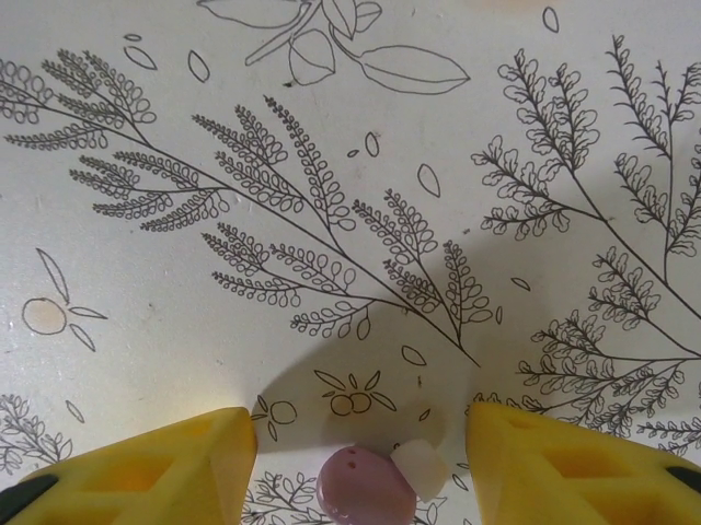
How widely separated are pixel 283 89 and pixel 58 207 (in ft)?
0.16

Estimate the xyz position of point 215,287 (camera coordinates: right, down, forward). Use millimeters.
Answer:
(-28, 5, 86)

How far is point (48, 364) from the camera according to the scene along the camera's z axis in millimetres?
88

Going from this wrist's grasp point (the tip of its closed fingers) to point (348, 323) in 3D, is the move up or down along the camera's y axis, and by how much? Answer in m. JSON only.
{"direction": "up", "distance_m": 0.023}

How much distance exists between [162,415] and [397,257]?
0.06 meters

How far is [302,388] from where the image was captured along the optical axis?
0.09 m

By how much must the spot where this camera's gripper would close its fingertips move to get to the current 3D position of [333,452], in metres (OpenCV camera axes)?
(-0.006, 0.007, 0.002)

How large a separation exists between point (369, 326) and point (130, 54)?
0.225 feet

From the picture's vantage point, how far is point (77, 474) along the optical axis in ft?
0.21

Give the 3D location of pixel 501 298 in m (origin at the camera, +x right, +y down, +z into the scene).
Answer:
(0.031, 0.008, 0.090)

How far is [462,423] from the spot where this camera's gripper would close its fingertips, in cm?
2.4

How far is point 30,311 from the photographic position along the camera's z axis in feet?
0.28

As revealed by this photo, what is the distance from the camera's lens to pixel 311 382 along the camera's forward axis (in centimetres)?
9.2

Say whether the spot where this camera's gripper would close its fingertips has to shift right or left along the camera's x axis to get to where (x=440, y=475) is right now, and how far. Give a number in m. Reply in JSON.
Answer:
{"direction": "right", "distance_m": 0.019}

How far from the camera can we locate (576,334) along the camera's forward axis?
93 millimetres

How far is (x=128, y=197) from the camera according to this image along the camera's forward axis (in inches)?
3.21

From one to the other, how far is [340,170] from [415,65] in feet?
0.08

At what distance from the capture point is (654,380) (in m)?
0.10

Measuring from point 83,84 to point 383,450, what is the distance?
0.313ft

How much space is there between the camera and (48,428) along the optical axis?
9.0 centimetres

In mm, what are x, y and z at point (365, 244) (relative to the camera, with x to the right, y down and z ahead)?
(2, -4, 86)
